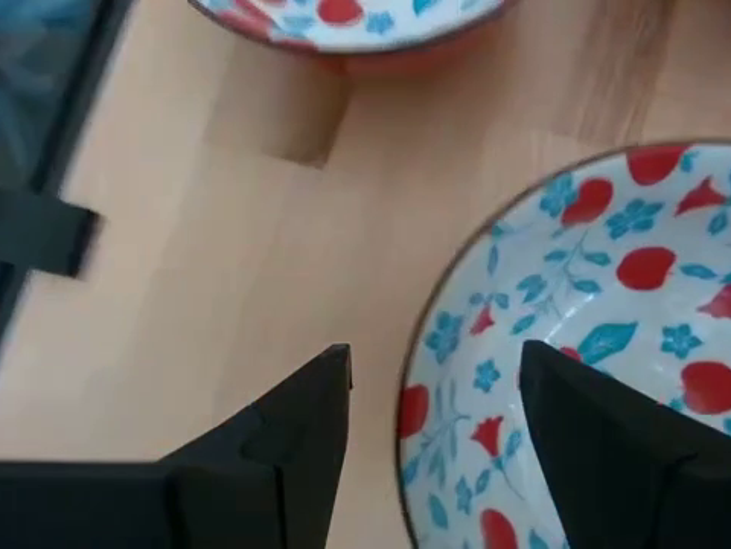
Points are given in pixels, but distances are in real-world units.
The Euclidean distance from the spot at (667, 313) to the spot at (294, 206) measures 4.6 in.
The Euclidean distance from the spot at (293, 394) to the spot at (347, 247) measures 3.3 in.
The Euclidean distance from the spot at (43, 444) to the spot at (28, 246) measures 2.6 in.
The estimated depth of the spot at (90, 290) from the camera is 6.8 in.
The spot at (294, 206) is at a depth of 6.4 in.
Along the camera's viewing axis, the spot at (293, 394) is 3.1 in out.
